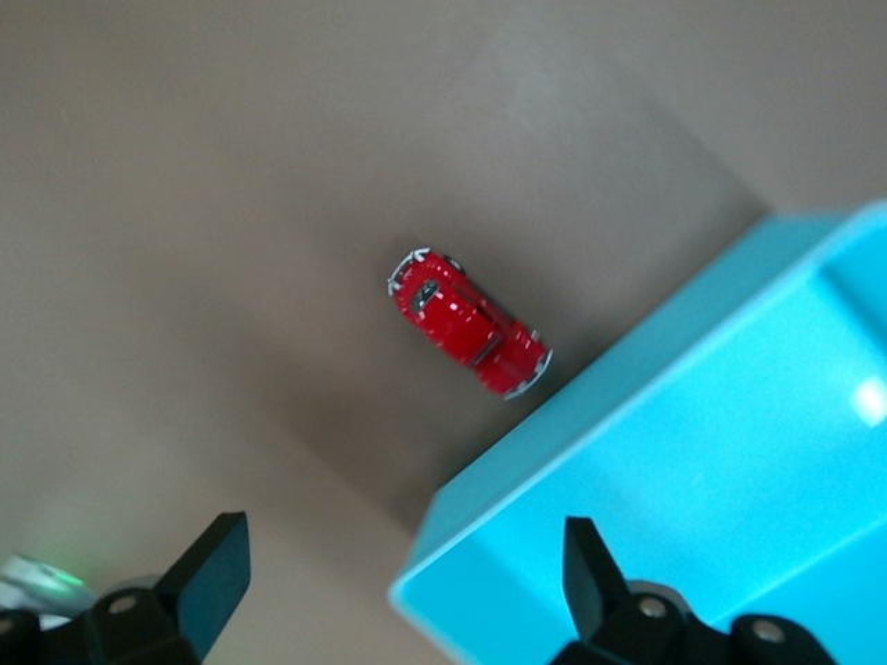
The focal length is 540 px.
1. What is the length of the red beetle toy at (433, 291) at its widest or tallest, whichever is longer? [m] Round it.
0.11 m.
